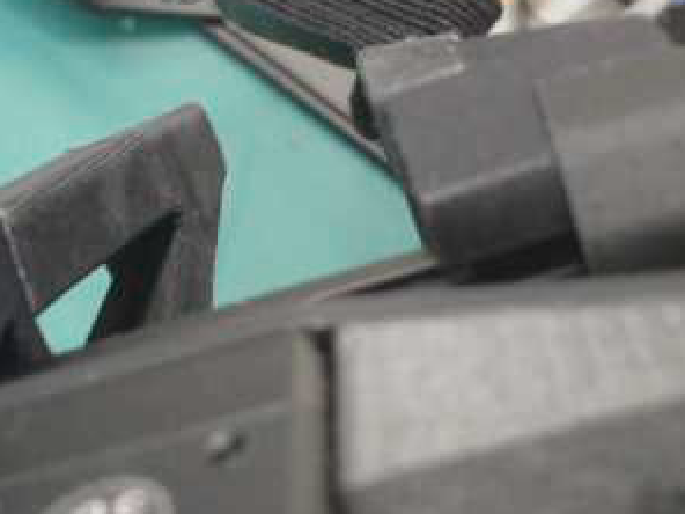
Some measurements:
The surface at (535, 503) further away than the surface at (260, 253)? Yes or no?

No.

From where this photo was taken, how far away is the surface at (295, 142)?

Approximately 81.8 cm.

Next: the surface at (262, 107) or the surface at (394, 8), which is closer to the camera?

The surface at (394, 8).

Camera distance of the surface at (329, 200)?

Approximately 81.2 cm.

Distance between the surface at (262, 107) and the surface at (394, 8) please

Approximately 50.1 cm.

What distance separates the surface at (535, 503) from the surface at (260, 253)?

Approximately 65.7 cm.

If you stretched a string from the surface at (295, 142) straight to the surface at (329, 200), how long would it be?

Approximately 3.7 cm.

